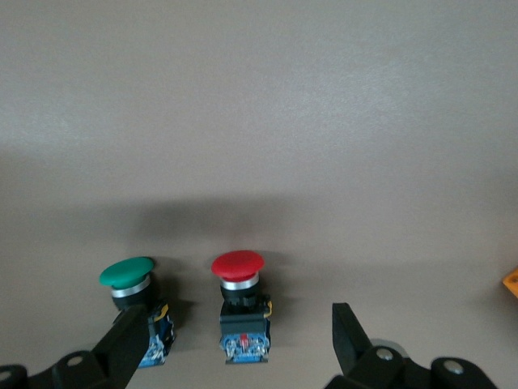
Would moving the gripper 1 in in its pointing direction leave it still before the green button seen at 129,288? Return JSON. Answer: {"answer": true}
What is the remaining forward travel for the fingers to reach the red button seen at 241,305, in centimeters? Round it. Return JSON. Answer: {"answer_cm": 6}
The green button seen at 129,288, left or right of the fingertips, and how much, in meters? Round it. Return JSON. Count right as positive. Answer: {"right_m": -0.08}
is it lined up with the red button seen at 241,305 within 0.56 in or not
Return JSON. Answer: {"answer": false}
